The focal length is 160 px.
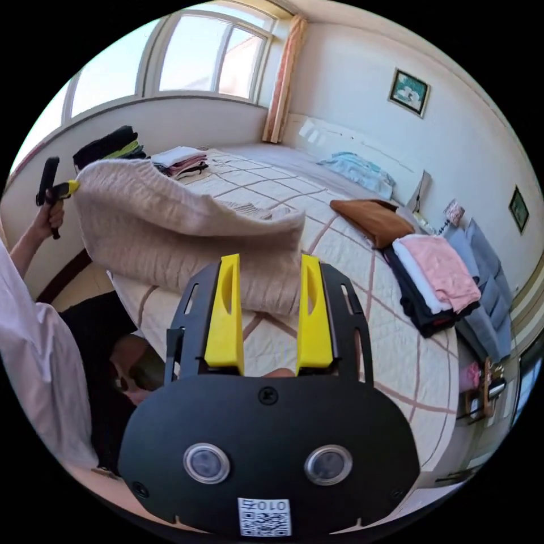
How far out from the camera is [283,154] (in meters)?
1.349

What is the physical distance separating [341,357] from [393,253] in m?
0.583

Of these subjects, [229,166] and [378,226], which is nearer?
[378,226]

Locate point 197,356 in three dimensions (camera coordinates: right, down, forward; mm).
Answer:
(-33, 34, 60)

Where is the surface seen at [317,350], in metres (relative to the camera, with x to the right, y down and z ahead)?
(0.019, 0.031, 0.064)

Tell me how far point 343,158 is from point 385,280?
1.724 meters

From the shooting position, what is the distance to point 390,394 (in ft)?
0.707

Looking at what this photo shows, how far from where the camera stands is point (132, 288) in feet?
0.864

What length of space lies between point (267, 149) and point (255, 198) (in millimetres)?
1418

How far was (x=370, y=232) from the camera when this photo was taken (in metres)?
0.510

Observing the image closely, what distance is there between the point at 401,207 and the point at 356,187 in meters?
0.624

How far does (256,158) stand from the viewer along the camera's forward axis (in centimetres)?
105.8

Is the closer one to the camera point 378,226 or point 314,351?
point 314,351

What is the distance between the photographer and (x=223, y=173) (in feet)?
2.289

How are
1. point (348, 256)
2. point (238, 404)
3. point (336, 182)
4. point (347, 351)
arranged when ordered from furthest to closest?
point (336, 182) > point (348, 256) > point (347, 351) > point (238, 404)

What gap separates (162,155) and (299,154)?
5.171 ft

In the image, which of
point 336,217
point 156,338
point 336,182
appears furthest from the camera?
point 336,182

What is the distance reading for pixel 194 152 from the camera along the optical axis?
0.590m

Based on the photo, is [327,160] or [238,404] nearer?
[238,404]

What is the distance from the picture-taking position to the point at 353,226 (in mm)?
594

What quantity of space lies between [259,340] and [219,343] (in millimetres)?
203

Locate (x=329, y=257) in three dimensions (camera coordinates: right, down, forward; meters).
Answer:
(0.159, -0.059, 0.432)

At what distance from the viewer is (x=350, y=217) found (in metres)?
0.576
